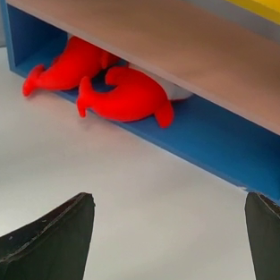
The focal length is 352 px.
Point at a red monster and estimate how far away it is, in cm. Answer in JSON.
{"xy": [119, 86], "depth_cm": 55.3}
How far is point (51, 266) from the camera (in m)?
0.097
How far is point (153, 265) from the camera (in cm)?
44.4
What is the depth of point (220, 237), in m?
0.493
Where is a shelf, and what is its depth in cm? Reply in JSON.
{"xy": [250, 145], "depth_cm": 60.6}
